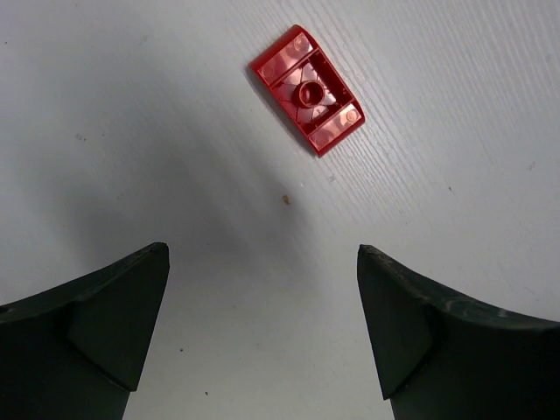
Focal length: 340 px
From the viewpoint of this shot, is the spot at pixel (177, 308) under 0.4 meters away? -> yes
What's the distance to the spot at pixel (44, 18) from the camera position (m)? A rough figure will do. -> 0.17 meters
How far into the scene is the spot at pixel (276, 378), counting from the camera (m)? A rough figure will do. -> 0.24 meters
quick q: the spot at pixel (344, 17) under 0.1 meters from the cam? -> no
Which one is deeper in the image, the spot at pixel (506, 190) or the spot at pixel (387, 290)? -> the spot at pixel (506, 190)
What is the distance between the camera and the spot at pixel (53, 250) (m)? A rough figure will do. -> 0.21 meters
